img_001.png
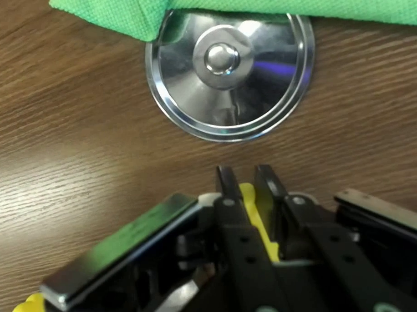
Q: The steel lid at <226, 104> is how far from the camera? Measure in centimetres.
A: 19.7 cm.
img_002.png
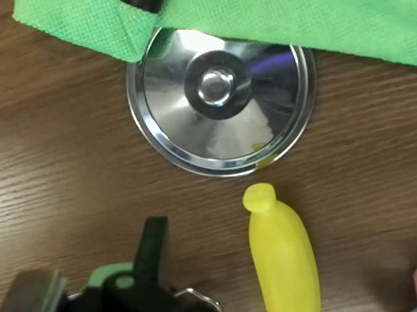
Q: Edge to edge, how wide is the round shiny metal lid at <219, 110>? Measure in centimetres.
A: 9.5 cm.
